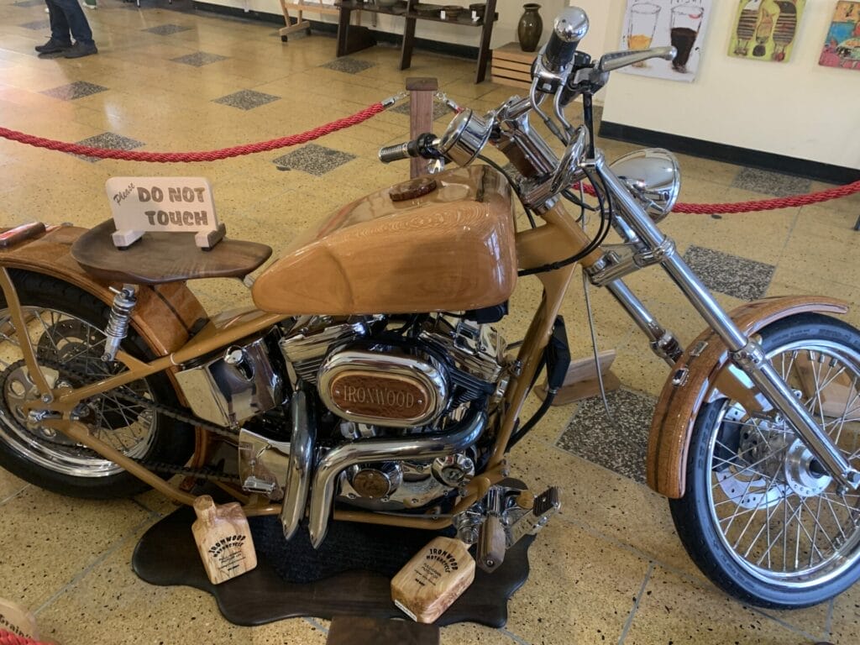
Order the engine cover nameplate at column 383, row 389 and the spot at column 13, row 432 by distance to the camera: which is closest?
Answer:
The engine cover nameplate at column 383, row 389.
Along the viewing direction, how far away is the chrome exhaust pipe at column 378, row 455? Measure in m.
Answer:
1.727 meters.
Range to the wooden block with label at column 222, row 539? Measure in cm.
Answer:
190.6 centimeters.
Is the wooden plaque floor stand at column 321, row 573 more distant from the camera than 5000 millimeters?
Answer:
No.
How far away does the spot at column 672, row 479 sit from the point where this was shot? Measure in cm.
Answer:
175.7 centimeters.
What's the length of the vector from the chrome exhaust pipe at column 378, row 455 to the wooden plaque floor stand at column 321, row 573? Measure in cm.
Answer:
39.3 centimeters.
